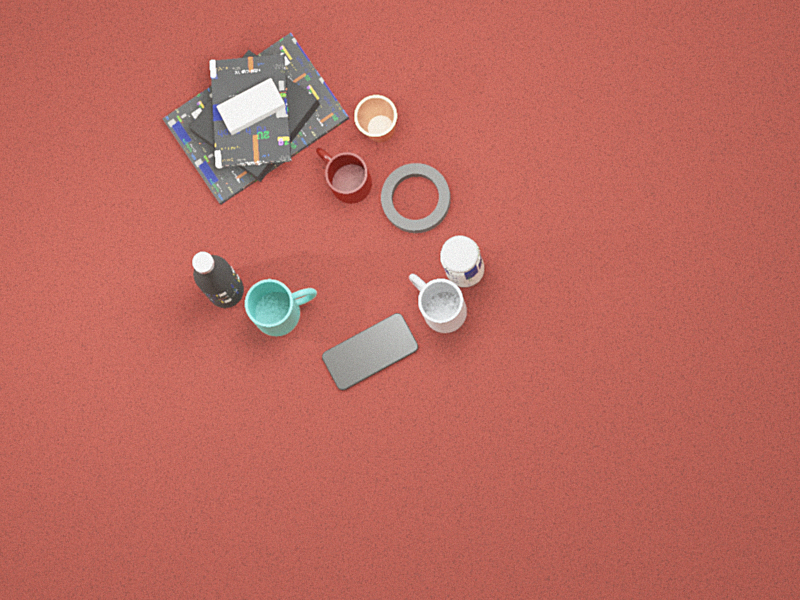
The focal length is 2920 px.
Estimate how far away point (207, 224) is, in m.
4.692
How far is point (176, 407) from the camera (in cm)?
464.2
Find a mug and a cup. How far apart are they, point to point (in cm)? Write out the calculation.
Mug: at (347, 176), depth ≈ 468.1 cm
Cup: at (376, 118), depth ≈ 469.4 cm
Difference across the image ≈ 10.5 cm
Depth difference = 469.4 − 468.1 = 1.3 cm
Straight-line distance = √(difference across the image² + depth difference²) = √(10.5² + 1.3²) = 10.6 cm
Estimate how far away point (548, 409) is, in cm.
458.6
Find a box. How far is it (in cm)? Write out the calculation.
Position in the image: (251, 106)
Edge pixels: (224, 120), (277, 93)
Size in the image = √((277 − 224)² + (120 − 93)²) = 59 px
True size ≈ 9.5 cm
Distance = focal length × true size / size in the image = 2920 × 9.5 / 59 = 470.2 cm
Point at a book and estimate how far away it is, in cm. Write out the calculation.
Position in the image: (260, 134)
Edge pixels: (247, 57), (254, 164)
Size in the image = √((254 − 247)² + (164 − 57)²) = 107 px
True size ≈ 17.5 cm
Distance = focal length × true size / size in the image = 2920 × 17.5 / 107 = 477.6 cm
